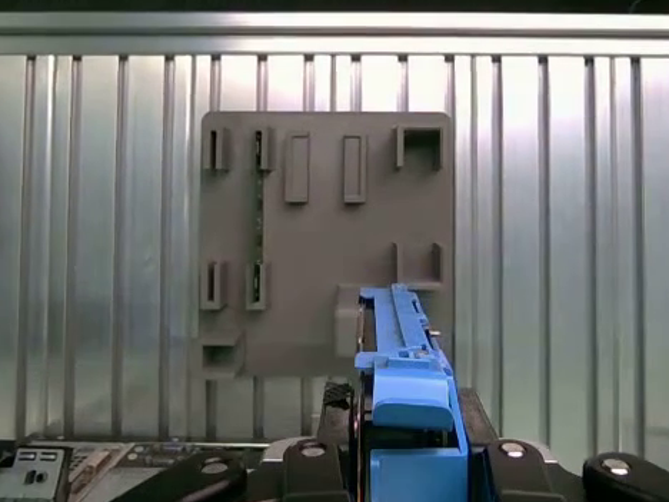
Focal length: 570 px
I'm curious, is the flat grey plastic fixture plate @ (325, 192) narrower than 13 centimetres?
no
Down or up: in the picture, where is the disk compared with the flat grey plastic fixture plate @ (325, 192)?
down
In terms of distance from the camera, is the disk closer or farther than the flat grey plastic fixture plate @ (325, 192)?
closer
